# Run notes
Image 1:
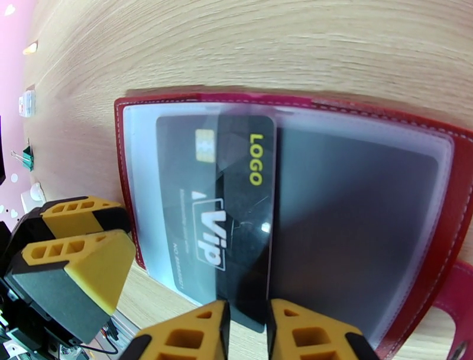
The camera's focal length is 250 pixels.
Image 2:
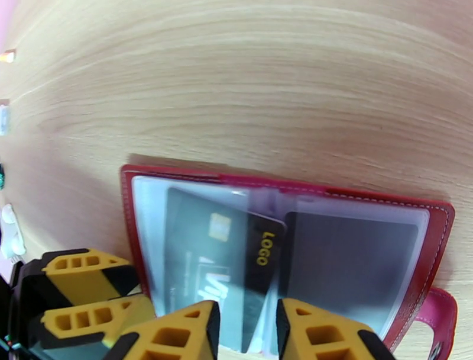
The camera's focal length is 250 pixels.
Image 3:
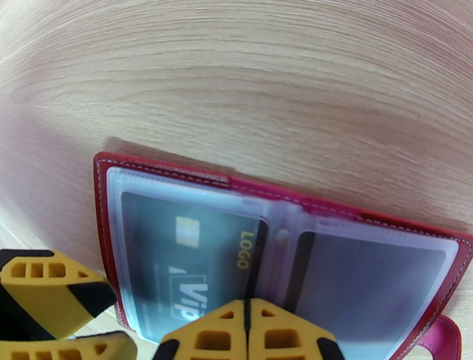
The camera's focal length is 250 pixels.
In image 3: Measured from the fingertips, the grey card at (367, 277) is 1.8 inches away.
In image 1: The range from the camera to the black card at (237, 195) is 3.4 inches.
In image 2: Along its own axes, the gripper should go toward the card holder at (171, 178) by 1.4 inches left and 1.4 inches up.
